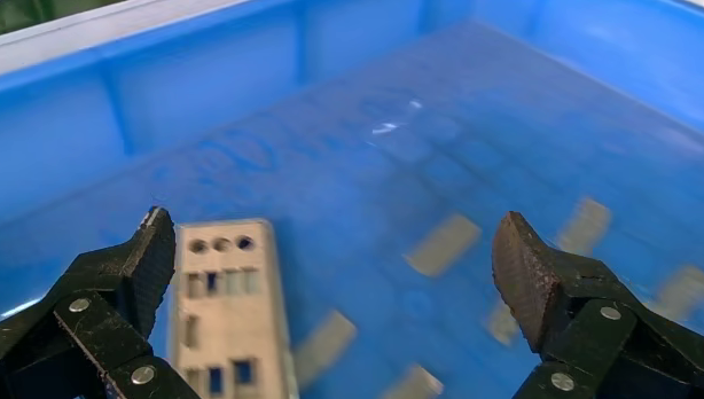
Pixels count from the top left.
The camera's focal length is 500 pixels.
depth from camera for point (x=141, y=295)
122 millimeters
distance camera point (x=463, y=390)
202 millimeters
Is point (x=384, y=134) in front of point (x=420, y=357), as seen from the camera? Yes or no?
no
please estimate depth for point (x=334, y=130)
306 millimeters
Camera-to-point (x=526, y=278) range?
140 millimeters
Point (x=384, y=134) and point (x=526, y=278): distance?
181 millimeters
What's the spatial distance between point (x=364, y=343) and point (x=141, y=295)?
112 millimeters
